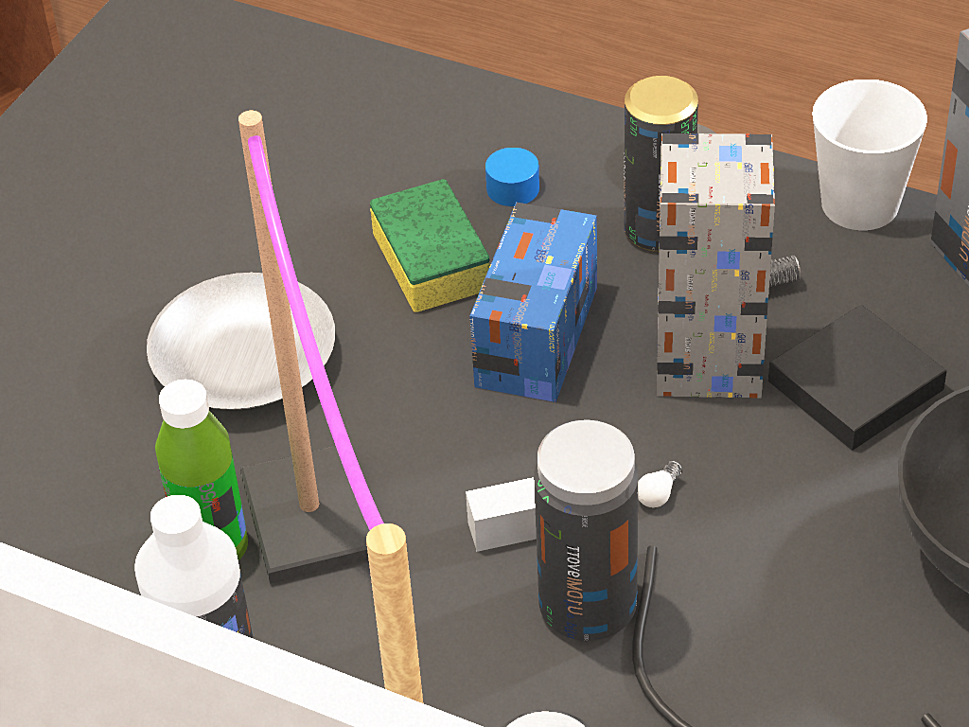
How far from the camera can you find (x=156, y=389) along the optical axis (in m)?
1.635

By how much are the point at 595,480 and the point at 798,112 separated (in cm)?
190.8

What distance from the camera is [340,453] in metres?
1.159

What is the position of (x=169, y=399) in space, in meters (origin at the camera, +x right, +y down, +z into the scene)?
(-0.198, 0.023, 1.425)

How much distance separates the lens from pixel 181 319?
5.452 feet

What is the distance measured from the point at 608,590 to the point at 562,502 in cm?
8.6

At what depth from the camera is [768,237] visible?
58.63 inches

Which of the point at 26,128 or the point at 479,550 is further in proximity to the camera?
the point at 26,128

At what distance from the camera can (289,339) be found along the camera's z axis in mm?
1410

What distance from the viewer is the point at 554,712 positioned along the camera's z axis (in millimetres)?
1282

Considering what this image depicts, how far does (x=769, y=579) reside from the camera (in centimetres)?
149.3

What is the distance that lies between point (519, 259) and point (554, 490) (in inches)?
11.12

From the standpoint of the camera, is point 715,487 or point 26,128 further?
point 26,128

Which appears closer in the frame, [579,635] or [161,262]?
[579,635]

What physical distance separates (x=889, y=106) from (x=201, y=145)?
0.544 meters

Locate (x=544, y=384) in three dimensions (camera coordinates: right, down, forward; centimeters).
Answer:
(4.2, 1.5, 159.9)

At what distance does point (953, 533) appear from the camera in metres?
1.505
